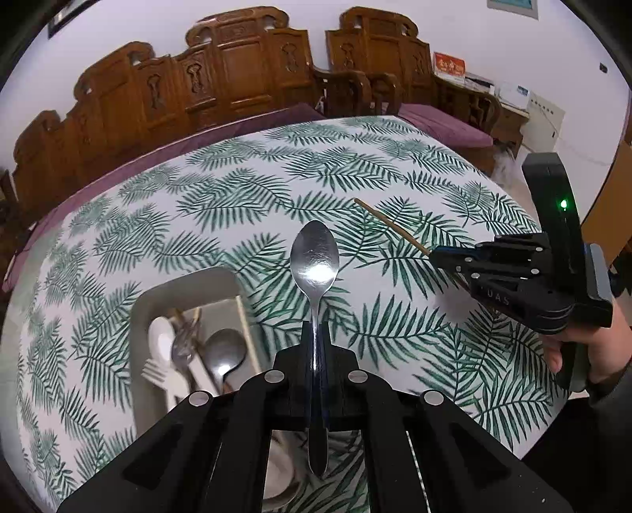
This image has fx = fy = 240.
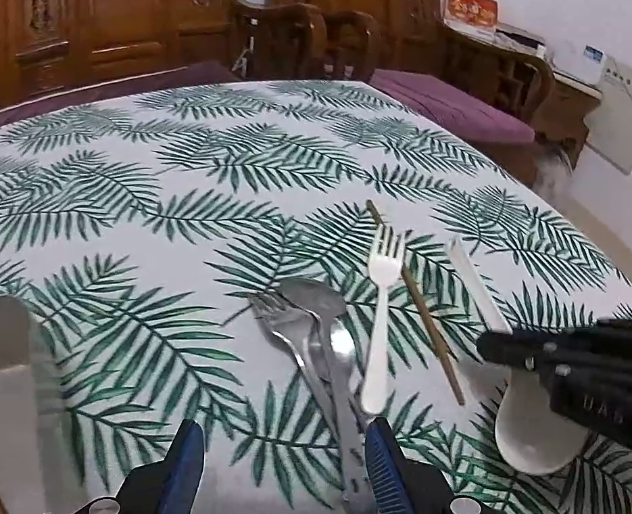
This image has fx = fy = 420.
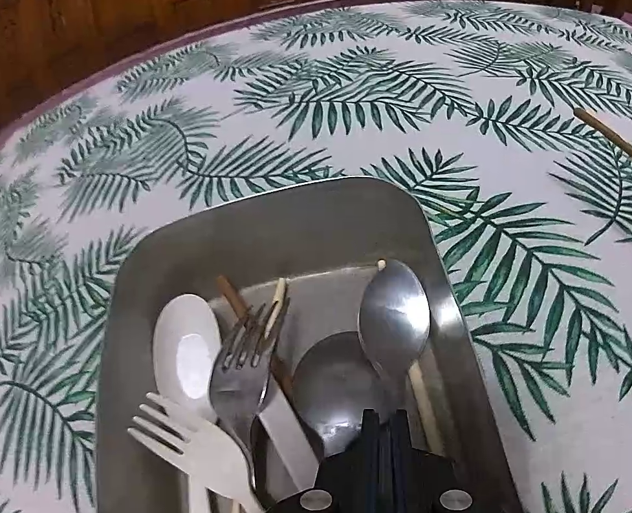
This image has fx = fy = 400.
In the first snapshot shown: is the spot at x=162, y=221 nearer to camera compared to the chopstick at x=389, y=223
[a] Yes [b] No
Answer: b
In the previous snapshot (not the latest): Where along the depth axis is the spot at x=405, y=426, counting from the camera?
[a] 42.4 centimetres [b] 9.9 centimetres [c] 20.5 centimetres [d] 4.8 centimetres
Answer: c
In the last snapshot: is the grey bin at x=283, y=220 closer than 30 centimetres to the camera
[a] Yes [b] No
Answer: a
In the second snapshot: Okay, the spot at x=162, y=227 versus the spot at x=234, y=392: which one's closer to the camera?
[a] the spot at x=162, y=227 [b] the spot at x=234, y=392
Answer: b
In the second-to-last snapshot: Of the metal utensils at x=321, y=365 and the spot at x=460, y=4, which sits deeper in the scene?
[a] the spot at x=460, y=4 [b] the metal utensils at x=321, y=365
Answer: a
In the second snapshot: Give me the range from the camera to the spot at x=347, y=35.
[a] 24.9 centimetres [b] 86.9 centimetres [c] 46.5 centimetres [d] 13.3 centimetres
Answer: b
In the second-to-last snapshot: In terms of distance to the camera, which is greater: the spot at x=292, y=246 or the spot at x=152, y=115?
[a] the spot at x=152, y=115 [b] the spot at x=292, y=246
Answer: a
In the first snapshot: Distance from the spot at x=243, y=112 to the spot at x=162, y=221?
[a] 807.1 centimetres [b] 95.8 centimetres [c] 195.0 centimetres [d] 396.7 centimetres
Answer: b
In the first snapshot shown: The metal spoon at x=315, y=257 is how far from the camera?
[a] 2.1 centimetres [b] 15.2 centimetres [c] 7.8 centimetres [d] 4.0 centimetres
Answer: b
